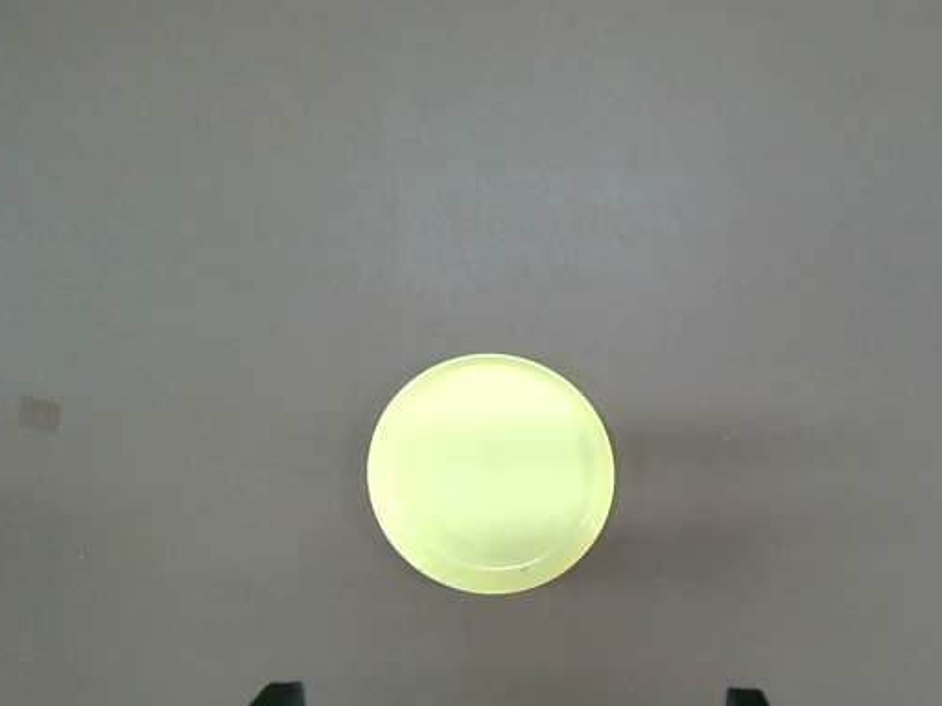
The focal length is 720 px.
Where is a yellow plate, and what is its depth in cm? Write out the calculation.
Position in the image: (487, 458)
Endpoints: (367, 473), (612, 473)
Size in pixels = 612 − 367 = 245 px
True size ≈ 18.6 cm
Distance from the camera = focal length × true size / size in pixels = 720 × 18.6 / 245 = 54.7 cm
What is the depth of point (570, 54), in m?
0.498
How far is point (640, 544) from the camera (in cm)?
56.6
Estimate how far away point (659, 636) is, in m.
0.580
